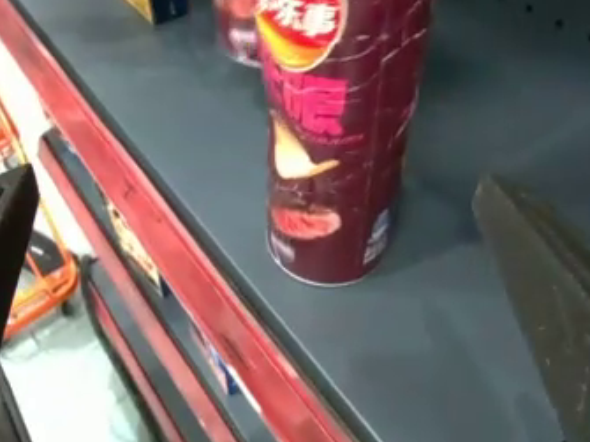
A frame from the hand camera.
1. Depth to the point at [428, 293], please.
Approximately 30.9 centimeters.
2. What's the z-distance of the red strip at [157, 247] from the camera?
Depth: 36.2 centimeters.
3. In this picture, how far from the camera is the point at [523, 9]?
Roughly 44.5 centimeters.
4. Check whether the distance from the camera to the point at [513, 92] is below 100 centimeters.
Yes.
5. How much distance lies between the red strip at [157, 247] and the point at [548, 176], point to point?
That's roughly 23.8 centimeters.
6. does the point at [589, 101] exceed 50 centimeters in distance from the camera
No.
